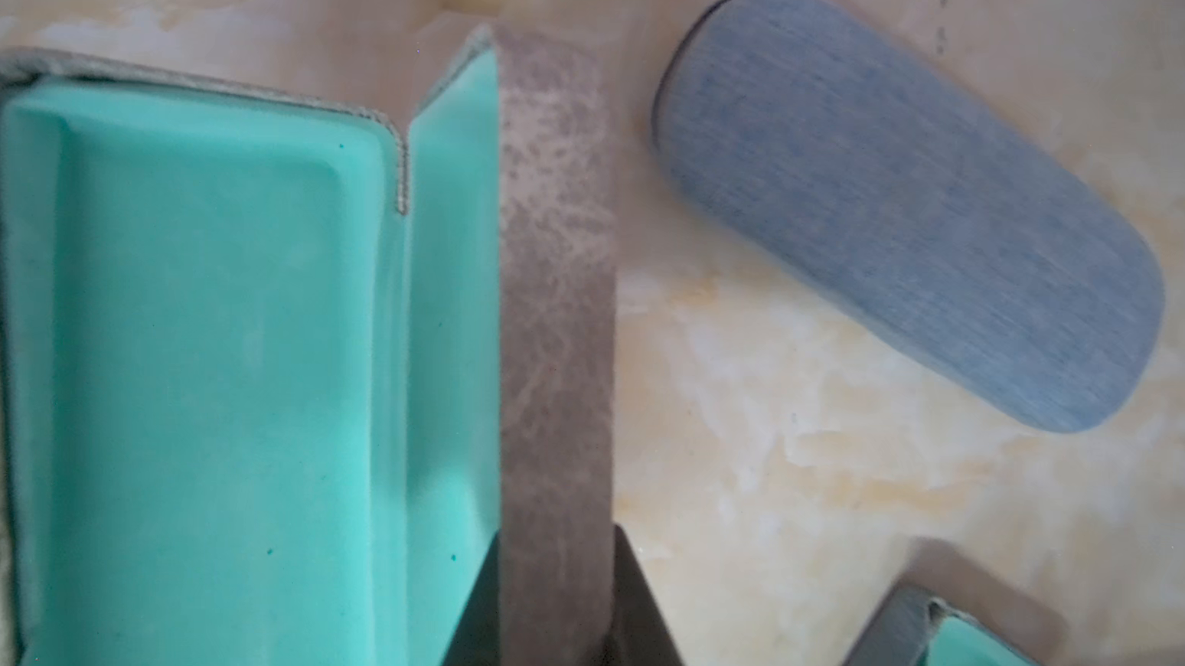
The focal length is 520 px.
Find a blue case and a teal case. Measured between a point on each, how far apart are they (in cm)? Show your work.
Blue case: at (911, 222), depth ≈ 13.9 cm
Teal case: at (211, 380), depth ≈ 10.0 cm
Difference in the image plane ≈ 16.7 cm
Depth difference = 13.9 − 10.0 = 3.9 cm
Distance = √(difference in the image plane² + depth difference²) = √(16.7² + 3.9²) = 17.1 cm
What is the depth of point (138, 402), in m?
0.10
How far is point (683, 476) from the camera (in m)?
0.18
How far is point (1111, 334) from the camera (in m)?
0.15
